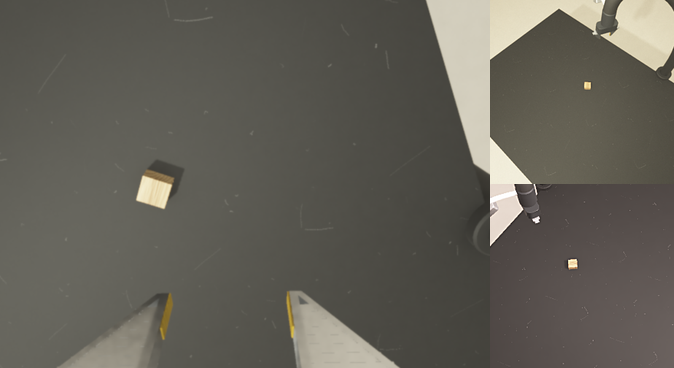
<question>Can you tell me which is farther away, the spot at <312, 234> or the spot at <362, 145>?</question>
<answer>Looking at the spot at <312, 234> and the spot at <362, 145>, the one further back is the spot at <312, 234>.</answer>
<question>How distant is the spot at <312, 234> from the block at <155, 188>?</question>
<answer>The Euclidean distance from the block at <155, 188> to the spot at <312, 234> measures 22.4 centimeters.</answer>
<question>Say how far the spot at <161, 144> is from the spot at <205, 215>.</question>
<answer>The spot at <205, 215> lies at a distance from the spot at <161, 144> of about 11.4 centimeters.</answer>
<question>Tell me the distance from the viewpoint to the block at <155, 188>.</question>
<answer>Relative to the camera, the block at <155, 188> sits at a depth of 40.3 centimeters.</answer>
